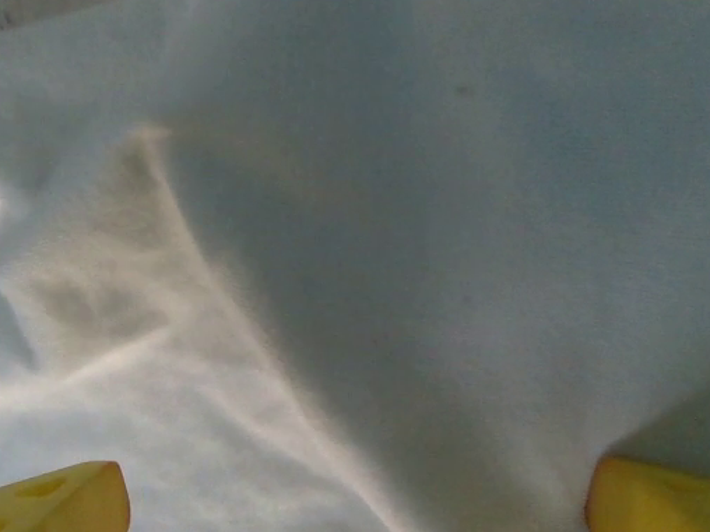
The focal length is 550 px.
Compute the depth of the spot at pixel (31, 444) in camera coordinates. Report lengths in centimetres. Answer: 14.7
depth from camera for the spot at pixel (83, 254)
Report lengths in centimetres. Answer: 11.9
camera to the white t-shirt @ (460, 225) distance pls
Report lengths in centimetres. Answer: 8.8
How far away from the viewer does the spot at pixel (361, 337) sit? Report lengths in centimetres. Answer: 10.0
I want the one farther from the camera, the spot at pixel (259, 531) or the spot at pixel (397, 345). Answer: spot at pixel (259, 531)
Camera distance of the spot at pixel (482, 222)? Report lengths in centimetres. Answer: 8.7
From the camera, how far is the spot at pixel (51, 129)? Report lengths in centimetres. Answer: 11.7
